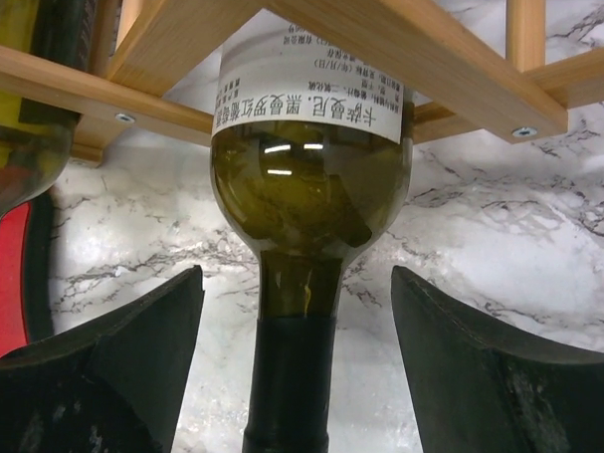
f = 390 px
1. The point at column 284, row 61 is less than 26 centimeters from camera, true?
Yes.
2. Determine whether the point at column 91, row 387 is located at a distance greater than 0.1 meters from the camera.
No.
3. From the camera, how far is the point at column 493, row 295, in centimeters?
Around 20.8 centimeters.
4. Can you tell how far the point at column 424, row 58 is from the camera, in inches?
Around 3.8 inches.
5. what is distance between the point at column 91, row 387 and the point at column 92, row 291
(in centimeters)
Around 18.9 centimeters.
